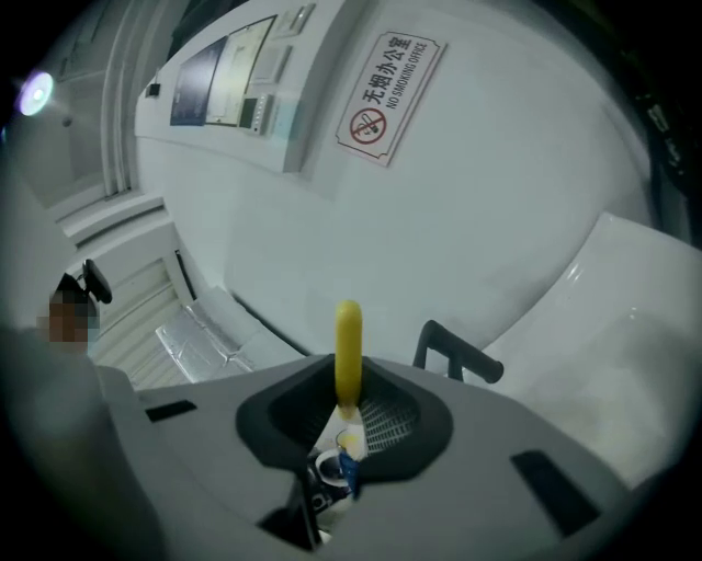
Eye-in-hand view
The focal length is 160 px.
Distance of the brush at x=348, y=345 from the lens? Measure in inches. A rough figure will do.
3 inches
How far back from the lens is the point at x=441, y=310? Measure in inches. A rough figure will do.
12 inches
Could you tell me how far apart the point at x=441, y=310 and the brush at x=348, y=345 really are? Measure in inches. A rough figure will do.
12 inches
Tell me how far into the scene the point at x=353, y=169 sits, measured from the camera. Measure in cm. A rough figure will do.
27 centimetres
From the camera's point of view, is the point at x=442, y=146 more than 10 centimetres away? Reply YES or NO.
YES
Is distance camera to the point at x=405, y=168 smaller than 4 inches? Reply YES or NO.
NO
